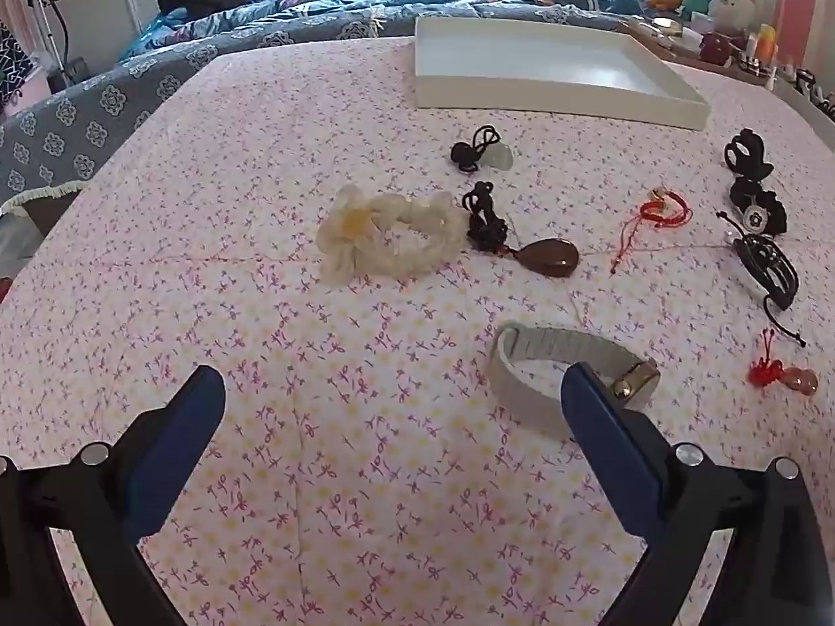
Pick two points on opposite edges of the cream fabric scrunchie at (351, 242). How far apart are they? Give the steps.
Real size ≈ 9.4 cm
Opposite edges: (317, 232), (464, 242)
Apparent size = √((464 − 317)² + (242 − 232)²) = 147 px
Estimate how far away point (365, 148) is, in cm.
33.1
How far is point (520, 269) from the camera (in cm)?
23.2
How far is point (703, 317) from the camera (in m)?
0.193
